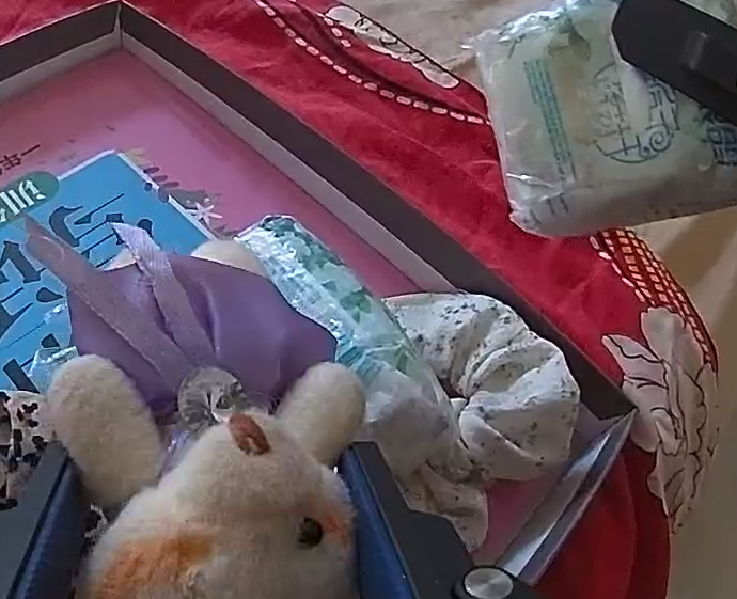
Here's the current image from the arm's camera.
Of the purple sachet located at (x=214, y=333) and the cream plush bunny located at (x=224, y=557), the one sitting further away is the purple sachet.
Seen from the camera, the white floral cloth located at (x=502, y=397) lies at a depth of 21.2 centimeters.
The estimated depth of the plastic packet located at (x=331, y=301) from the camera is 17.4 centimeters.
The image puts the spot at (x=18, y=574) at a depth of 7.1 centimeters.
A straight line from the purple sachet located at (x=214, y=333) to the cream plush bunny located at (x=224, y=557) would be 4.5 centimeters long.
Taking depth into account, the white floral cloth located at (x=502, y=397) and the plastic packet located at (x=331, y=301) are 7.4 centimeters apart.
